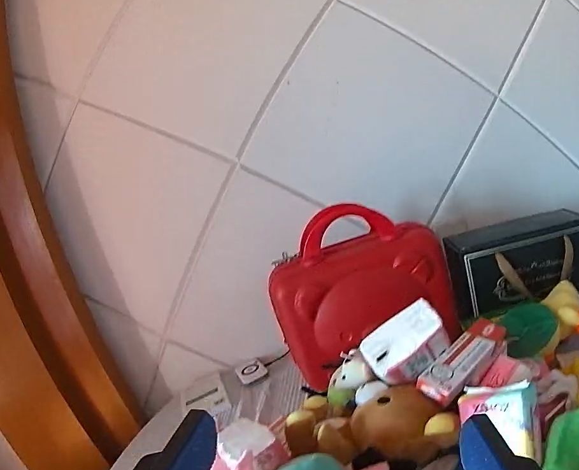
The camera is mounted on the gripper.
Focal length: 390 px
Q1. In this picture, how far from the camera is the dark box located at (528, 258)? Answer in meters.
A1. 0.582 meters

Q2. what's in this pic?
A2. A pile of plush toys and small boxes sits in front of a red carry case and a black box, against a white tiled wall with an orange-brown wooden frame on the left.

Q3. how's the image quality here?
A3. It's a bit soft and low-res, with decent lighting and a shadow on the left side of the wall.

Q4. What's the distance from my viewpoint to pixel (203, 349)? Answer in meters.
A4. 0.847 meters

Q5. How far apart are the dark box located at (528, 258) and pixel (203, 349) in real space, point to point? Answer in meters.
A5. 0.700 meters

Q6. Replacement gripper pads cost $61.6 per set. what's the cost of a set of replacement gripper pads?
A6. $61.6 per set

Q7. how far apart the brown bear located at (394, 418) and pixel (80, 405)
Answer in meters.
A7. 0.735 meters

